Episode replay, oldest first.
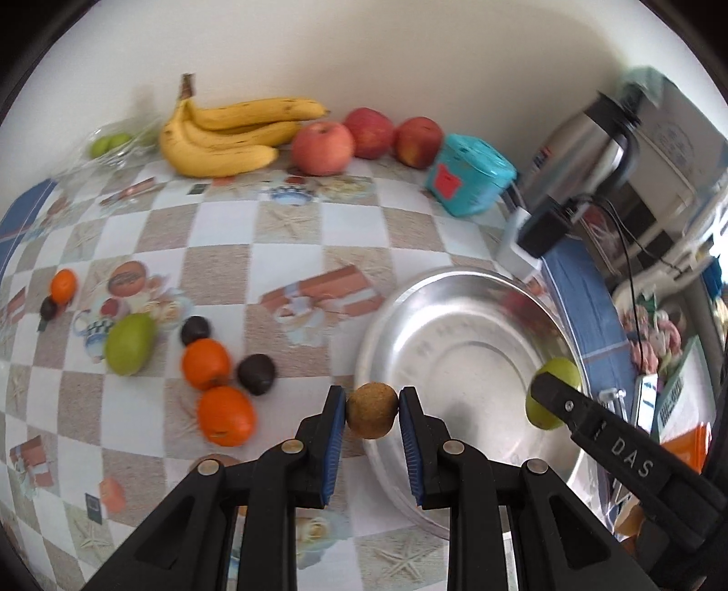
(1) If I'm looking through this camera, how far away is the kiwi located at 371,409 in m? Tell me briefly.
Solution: Roughly 0.112 metres.
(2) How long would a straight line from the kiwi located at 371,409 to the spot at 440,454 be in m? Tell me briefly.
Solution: That's roughly 0.044 metres.
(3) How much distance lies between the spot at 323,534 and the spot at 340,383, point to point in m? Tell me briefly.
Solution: 0.115 metres or so.
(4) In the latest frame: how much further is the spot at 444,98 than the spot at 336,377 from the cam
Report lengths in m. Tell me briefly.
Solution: Roughly 0.130 metres farther from the camera.
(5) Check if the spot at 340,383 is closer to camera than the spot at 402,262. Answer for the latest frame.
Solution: Yep.
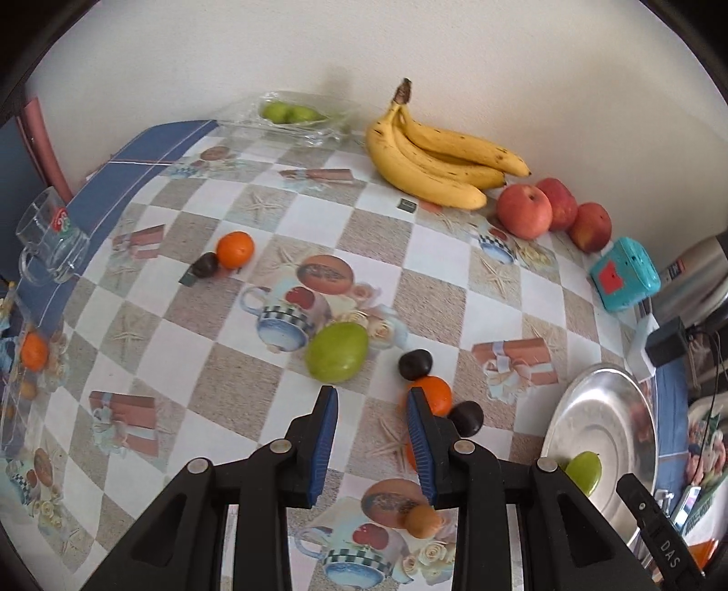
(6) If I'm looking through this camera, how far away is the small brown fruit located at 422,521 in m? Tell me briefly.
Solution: I'd say 0.153 metres.
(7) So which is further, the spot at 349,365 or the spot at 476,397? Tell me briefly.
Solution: The farther one is the spot at 476,397.
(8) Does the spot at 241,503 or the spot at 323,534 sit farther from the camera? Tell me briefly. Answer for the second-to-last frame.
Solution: I'd go with the spot at 323,534.
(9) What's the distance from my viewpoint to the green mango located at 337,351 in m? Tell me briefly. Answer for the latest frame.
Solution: Around 0.186 metres.
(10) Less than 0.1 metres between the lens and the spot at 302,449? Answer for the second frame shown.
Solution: Yep.
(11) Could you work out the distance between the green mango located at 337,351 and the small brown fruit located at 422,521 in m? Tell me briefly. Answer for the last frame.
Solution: Straight line: 0.135 metres.
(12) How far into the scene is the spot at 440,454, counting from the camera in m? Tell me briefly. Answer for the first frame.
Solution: 0.072 metres.
